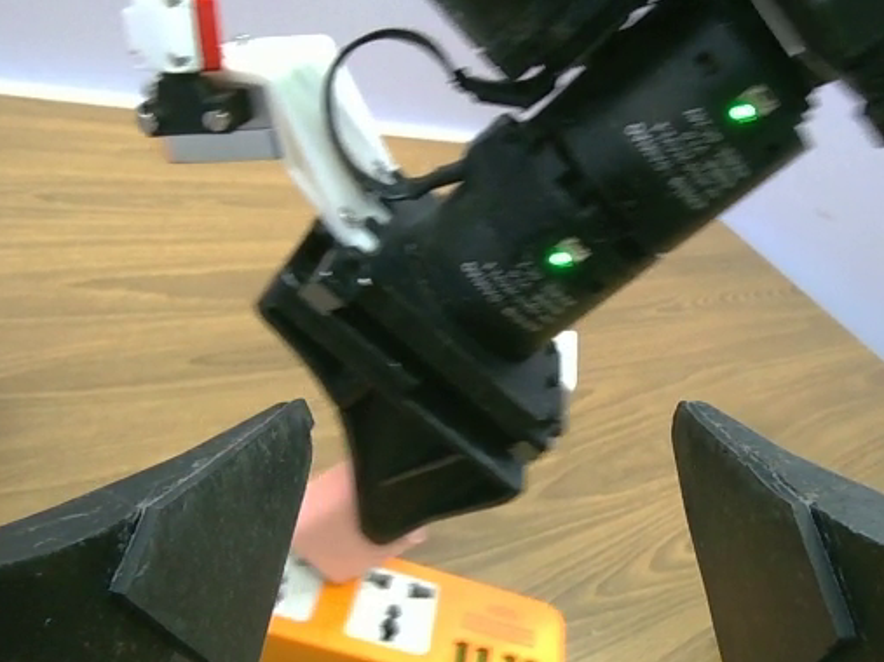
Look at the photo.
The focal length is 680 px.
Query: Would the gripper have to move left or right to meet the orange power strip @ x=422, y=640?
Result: I'd say left.
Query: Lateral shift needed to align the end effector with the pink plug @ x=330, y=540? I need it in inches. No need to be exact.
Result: Just about 3in left.
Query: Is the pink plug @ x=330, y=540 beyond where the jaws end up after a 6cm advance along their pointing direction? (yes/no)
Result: no
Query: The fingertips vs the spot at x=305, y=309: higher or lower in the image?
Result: In the image, the fingertips appear lower than the spot at x=305, y=309.
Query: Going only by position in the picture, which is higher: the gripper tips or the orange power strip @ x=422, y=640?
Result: The gripper tips are higher in the picture.
